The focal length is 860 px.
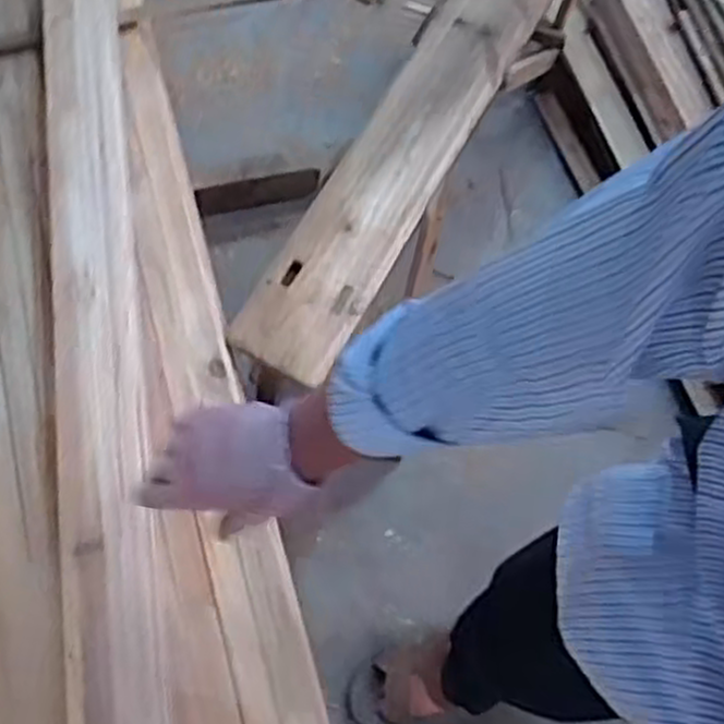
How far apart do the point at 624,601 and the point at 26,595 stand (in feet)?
2.31

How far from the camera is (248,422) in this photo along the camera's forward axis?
71.9 cm

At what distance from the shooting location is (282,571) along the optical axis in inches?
40.50

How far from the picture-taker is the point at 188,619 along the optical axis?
0.98 m

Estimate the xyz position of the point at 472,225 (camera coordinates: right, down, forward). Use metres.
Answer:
(0.217, -0.277, 1.730)

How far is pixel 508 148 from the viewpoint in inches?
69.09

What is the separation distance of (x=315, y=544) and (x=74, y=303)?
732 millimetres

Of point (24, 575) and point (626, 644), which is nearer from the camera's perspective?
point (626, 644)

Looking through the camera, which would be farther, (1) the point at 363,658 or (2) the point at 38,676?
(1) the point at 363,658

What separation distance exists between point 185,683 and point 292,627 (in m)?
0.13

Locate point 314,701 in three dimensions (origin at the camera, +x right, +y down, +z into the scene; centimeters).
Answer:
(-5.6, 37.3, 98.6)

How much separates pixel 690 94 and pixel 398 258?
72.0 cm

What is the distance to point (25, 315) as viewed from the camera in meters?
1.13

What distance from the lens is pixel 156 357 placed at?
109.5 cm

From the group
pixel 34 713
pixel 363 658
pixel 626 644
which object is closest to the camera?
pixel 626 644

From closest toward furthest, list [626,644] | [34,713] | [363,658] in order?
[626,644] < [34,713] < [363,658]

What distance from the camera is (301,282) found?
1.18 metres

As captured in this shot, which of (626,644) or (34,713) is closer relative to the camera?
(626,644)

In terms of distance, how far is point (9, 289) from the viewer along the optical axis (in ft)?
3.75

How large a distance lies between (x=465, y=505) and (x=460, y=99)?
2.169 ft

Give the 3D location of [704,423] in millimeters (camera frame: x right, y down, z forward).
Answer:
(190, 33, 504)

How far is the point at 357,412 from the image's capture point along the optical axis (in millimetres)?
596

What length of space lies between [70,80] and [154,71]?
1.146ft
